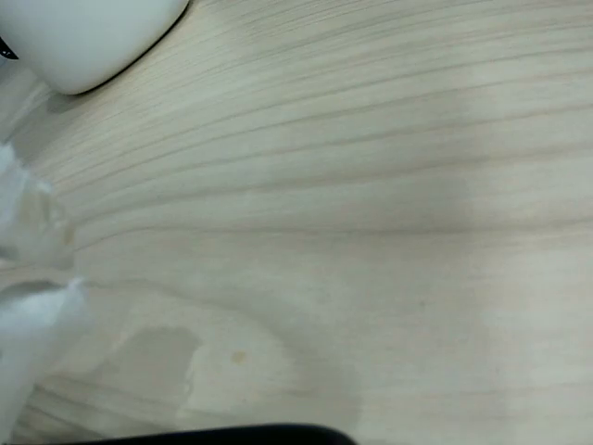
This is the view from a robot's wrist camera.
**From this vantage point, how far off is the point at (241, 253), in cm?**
Roughly 9.6 centimeters from the viewpoint.

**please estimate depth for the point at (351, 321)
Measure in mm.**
It's 78 millimeters away.

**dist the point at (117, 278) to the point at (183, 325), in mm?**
Roughly 27 millimeters in a straight line.

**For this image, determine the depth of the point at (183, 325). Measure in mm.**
It's 92 millimeters away.

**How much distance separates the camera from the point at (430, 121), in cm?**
I'd say 9.5 centimeters.

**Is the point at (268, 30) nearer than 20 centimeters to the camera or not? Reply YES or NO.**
YES

